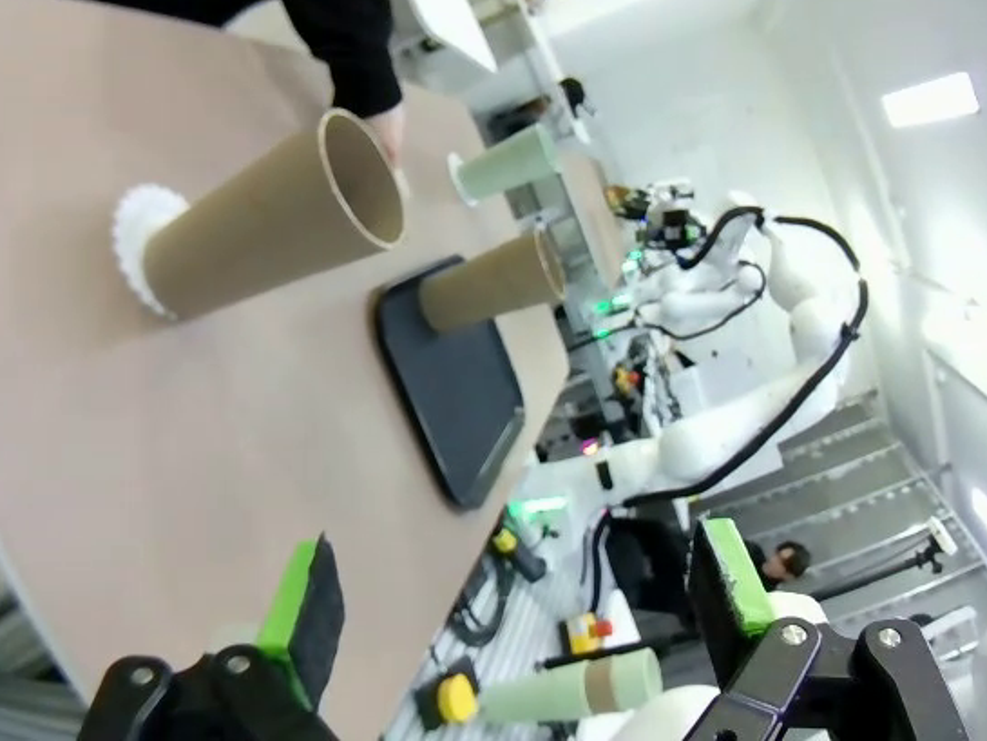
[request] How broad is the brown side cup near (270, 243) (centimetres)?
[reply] Something like 7.4 cm.
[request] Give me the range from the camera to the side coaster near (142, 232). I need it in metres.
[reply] 0.402 m from the camera.
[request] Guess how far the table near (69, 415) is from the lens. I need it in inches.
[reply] 12.2 in or so.
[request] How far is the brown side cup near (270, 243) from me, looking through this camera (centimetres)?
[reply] 35.5 cm or so.
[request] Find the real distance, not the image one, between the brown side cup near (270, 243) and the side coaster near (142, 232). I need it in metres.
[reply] Roughly 0.118 m in a straight line.
